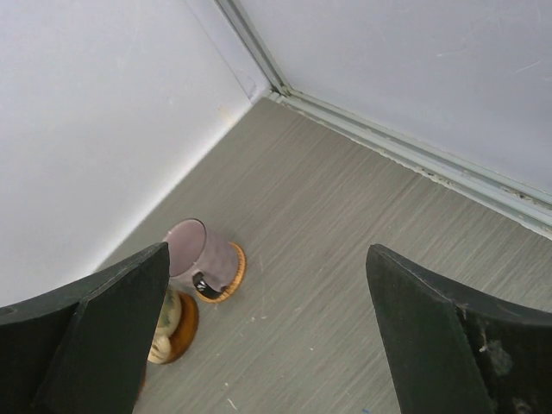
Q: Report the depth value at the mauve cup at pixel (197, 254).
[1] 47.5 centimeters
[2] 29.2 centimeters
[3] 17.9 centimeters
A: [1]
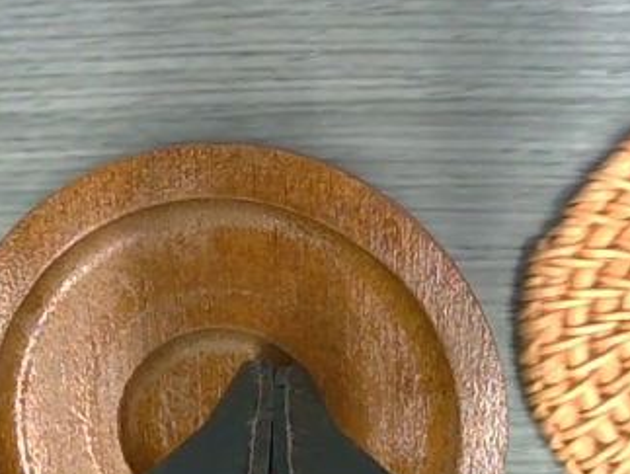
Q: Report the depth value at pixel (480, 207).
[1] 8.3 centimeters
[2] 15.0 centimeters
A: [2]
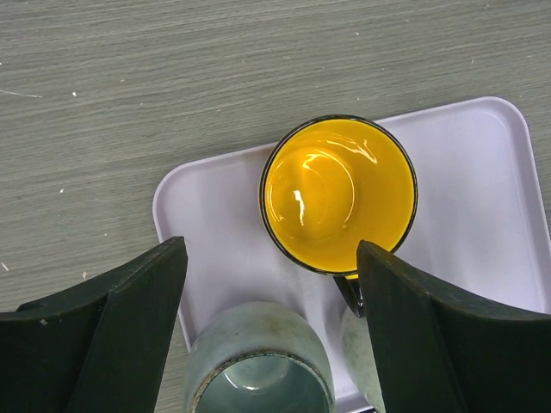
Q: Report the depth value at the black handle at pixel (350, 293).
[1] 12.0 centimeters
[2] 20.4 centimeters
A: [2]
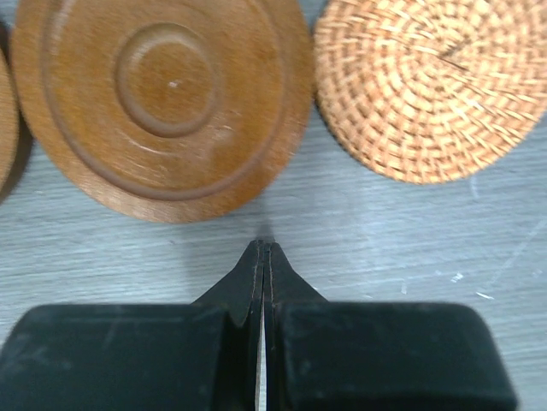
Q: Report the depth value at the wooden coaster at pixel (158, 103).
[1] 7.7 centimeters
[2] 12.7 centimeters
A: [2]
